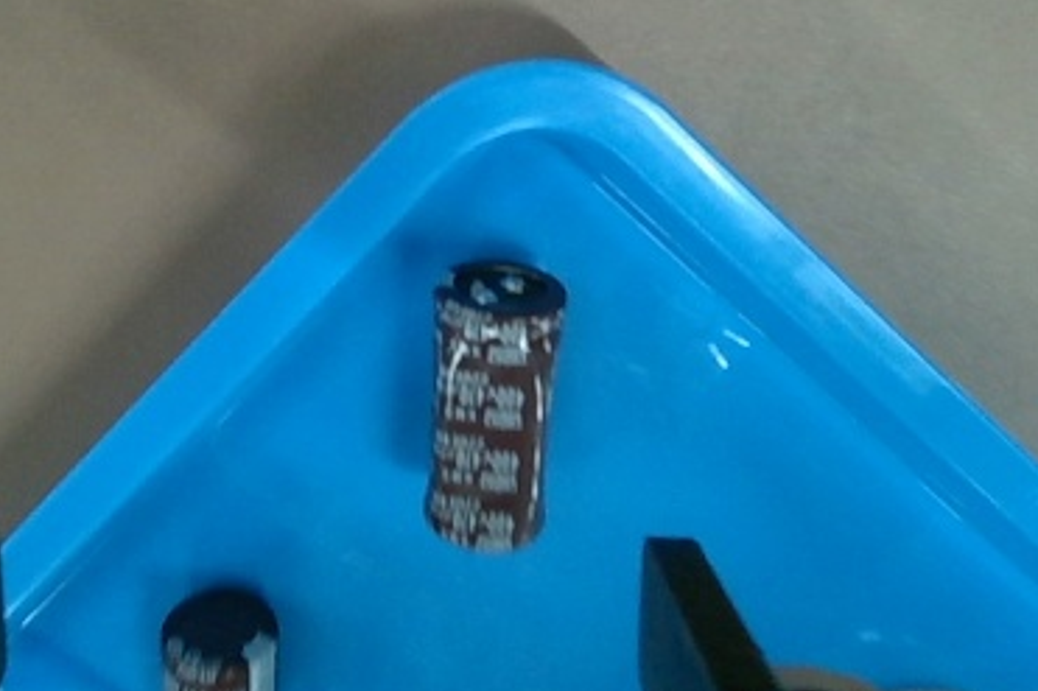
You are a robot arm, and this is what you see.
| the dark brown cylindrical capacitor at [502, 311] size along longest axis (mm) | 65 |
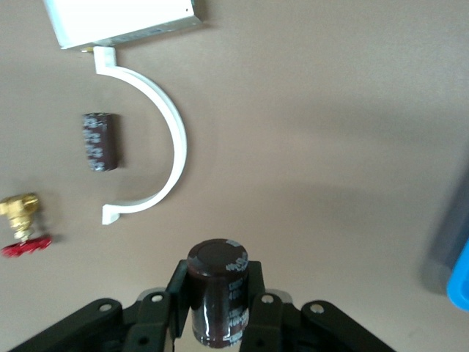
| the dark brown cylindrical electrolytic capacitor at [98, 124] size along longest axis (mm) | 62 |
